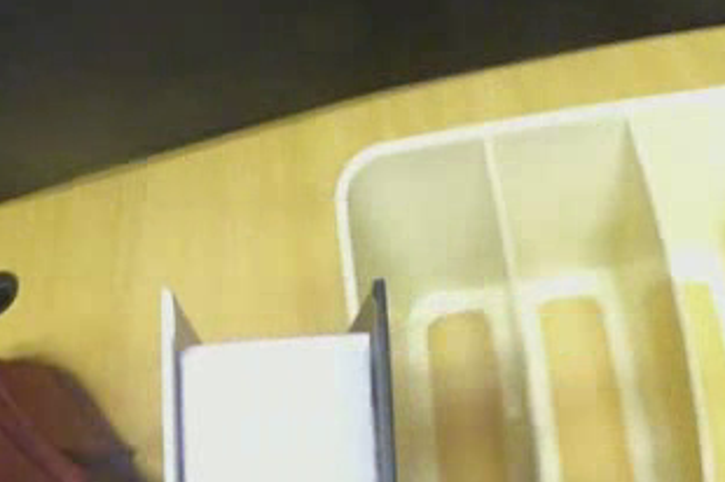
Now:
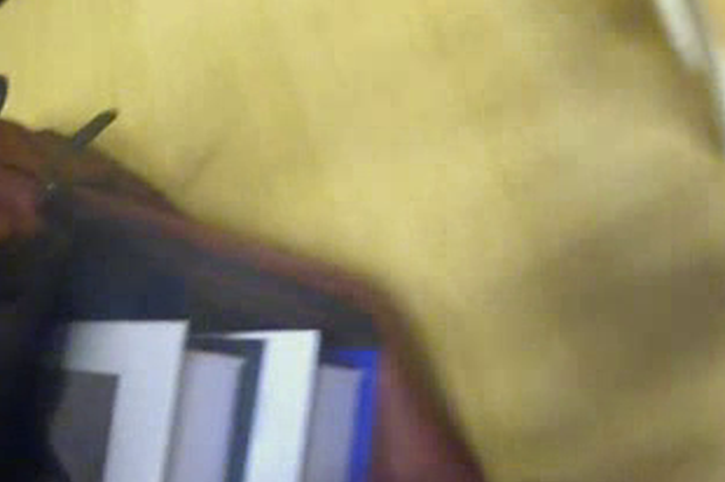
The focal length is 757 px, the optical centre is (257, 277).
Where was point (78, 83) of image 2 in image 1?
[82, 317]
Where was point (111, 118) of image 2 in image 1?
[90, 356]
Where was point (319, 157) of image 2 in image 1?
hidden
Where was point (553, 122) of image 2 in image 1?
out of view
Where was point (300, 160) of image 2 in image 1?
hidden
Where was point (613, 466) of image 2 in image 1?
out of view
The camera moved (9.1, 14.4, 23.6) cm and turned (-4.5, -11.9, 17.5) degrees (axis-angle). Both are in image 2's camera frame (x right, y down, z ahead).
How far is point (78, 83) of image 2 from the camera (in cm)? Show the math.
Same point in image 1: (82, 317)
Lens distortion: too large to triangulate
Depth by eye ≈ 43.2 cm
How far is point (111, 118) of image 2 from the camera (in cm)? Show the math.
Same point in image 1: (90, 356)
Lens distortion: too large to triangulate
Depth by eye ≈ 40.1 cm
